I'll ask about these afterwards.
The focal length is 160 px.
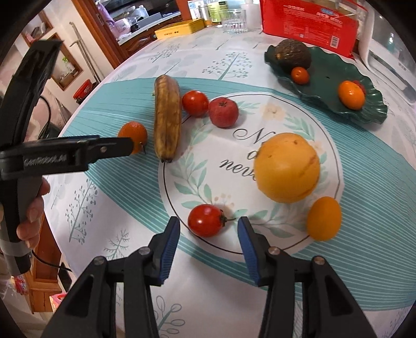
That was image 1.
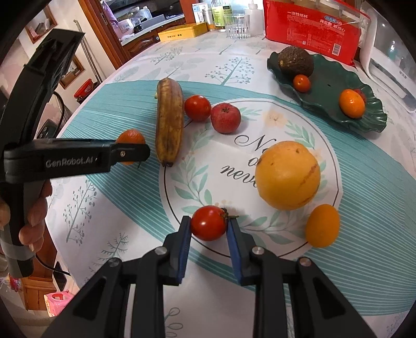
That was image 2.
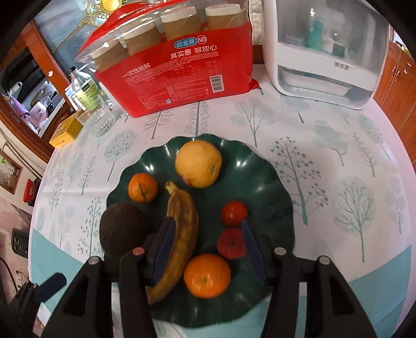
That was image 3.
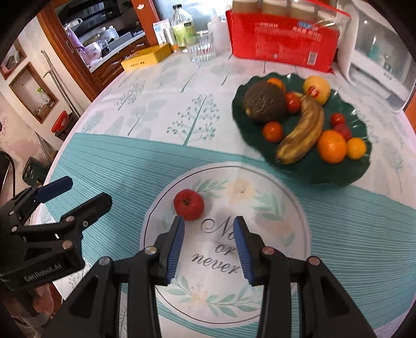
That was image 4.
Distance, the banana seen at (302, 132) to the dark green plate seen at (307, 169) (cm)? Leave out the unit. 4.5
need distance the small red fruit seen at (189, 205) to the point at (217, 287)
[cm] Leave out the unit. 9.7
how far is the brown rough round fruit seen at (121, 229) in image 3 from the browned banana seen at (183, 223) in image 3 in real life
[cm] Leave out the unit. 6.9
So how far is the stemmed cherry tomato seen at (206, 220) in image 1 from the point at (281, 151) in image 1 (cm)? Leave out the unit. 7.4
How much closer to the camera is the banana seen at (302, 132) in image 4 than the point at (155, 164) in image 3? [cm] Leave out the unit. 6.0
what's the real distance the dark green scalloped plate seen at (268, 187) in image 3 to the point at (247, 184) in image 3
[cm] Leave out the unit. 2.5
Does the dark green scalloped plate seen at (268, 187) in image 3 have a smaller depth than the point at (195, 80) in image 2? Yes
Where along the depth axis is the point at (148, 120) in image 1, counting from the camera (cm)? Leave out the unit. 20.8
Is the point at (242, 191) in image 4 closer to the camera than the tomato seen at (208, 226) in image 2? No
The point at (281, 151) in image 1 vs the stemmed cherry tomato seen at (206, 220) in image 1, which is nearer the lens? point at (281, 151) in image 1
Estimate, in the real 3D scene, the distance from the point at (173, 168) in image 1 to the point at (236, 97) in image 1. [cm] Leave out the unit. 12.6
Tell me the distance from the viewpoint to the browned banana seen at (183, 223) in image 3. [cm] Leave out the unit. 14.9
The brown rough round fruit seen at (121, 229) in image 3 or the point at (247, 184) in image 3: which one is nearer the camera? brown rough round fruit seen at (121, 229) in image 3
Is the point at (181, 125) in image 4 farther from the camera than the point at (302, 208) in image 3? Yes
